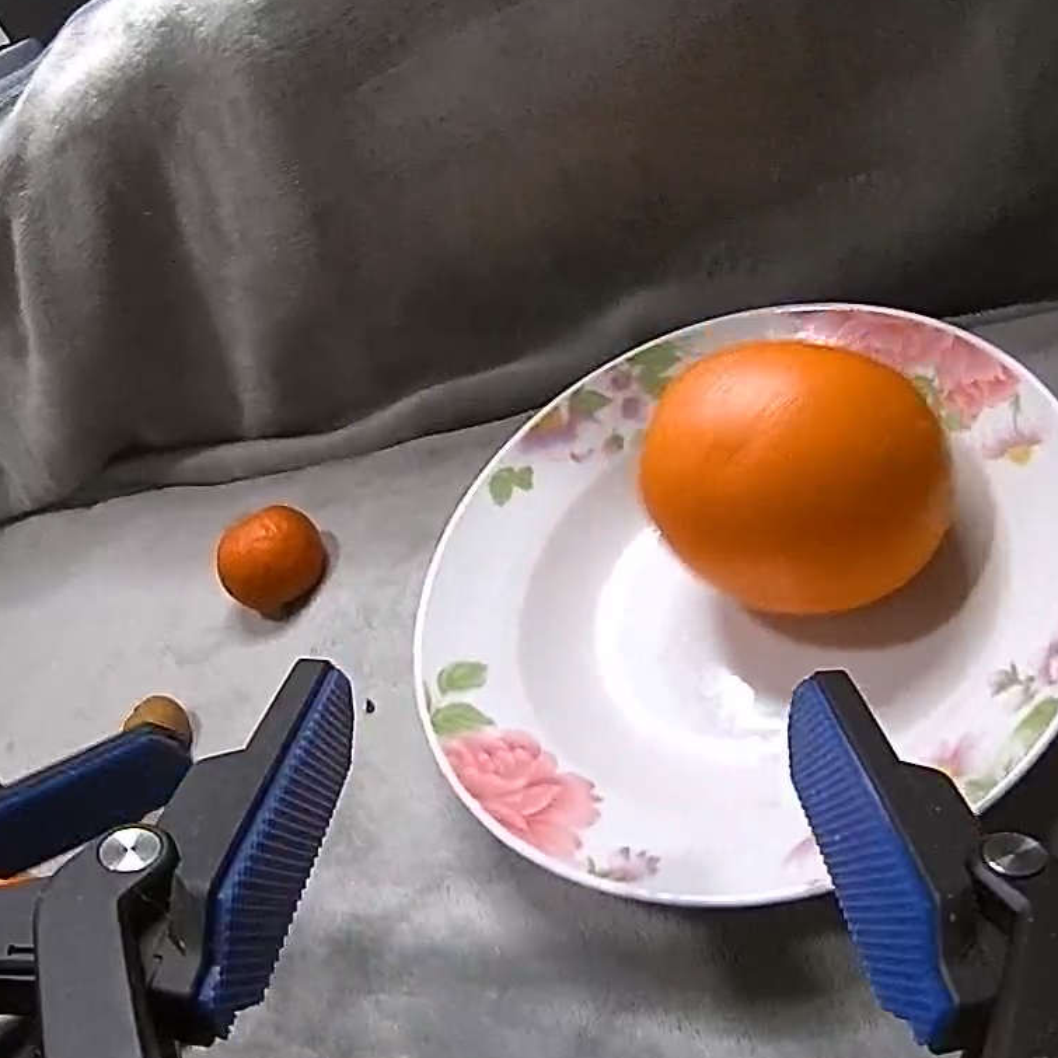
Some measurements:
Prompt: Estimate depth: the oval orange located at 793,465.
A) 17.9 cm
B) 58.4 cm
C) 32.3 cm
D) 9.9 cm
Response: A) 17.9 cm

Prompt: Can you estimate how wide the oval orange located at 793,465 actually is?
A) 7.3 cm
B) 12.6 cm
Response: A) 7.3 cm

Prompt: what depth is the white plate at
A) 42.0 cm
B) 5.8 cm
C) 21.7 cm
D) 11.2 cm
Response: C) 21.7 cm

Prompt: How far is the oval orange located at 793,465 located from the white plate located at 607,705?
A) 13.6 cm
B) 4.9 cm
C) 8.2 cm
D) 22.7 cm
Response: C) 8.2 cm

